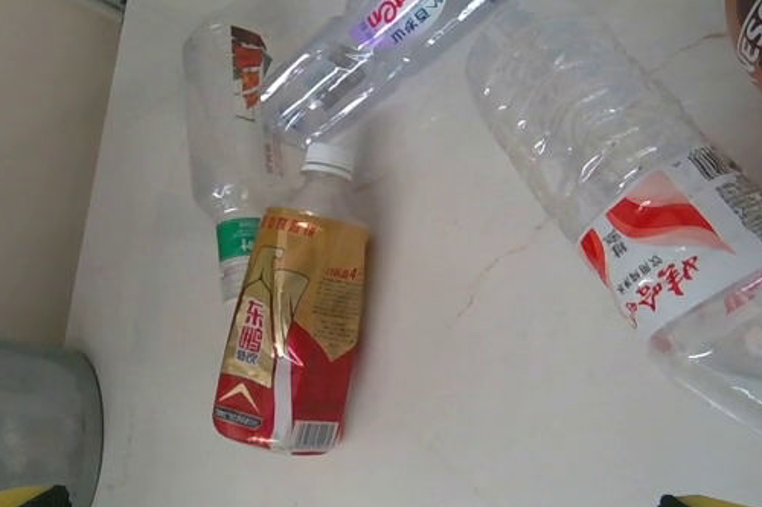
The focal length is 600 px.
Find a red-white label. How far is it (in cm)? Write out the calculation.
Position in the image: (663, 244)
Endpoints: (652, 170), (722, 290)
Size in pixels = sqrt((722 - 652)**2 + (290 - 170)**2) = 139 px
Physical size ~ 4.7 cm
Distance = focal length * physical size / size in pixels = 600 * 4.7 / 139 = 20.3 cm
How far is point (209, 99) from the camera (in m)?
0.425
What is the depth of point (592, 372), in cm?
27.0
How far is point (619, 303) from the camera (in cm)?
21.4
